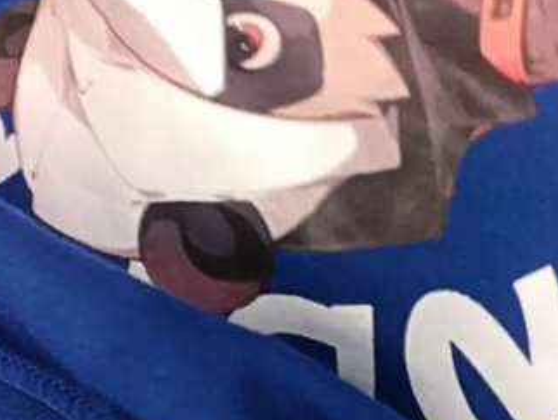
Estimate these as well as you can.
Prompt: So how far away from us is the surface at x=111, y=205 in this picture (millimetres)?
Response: 107mm.

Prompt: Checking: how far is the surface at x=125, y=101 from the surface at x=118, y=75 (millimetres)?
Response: 5mm.

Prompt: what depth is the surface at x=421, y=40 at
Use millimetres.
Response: 95mm.

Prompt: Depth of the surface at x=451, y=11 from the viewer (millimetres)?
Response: 94mm.

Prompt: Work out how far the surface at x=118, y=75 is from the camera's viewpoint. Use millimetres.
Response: 107mm.

